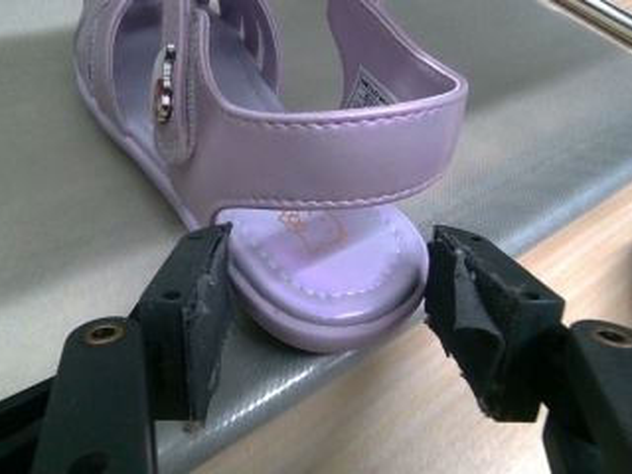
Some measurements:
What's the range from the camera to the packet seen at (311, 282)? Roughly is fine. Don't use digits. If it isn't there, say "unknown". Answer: unknown
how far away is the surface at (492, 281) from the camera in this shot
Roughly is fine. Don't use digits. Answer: eight centimetres
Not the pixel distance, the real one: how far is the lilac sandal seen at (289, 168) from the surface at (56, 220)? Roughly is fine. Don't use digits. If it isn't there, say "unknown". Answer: ten centimetres
